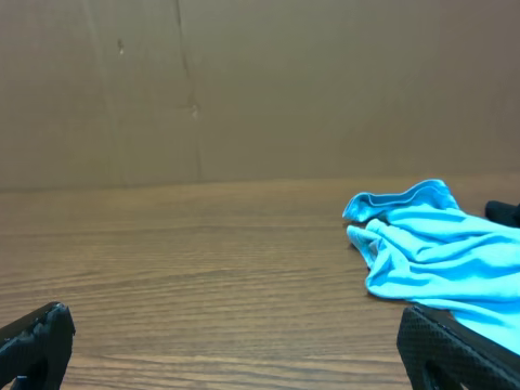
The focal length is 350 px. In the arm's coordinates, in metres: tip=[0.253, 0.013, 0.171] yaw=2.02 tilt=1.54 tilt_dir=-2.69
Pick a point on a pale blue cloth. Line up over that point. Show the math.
Pale blue cloth: pixel (470, 265)
Spot straight below the gripper: below the picture
Offset right in the picture ≈ 0.221 m
Offset up in the picture ≈ 0.211 m
Picture right, in the arm's axes = (cos(yaw), sin(yaw)) = (cos(2.02), sin(2.02)) = (-0.434, 0.901)
Picture up, in the arm's axes = (-sin(yaw), cos(yaw)) = (-0.901, -0.434)
Move = offset right × picture right + offset up × picture up = 0.221 × (-0.434, 0.901) + 0.211 × (-0.901, -0.434) = (-0.286, 0.108) m
New position = tip + move = (0.253, 0.013) + (-0.286, 0.108) = (-0.033, 0.121) m
Length of the move = √((-0.286)² + 0.108²) = 0.306 m
Lined up to begin with (within 0.02 m)? 0.306 ≥ 0.02, so no
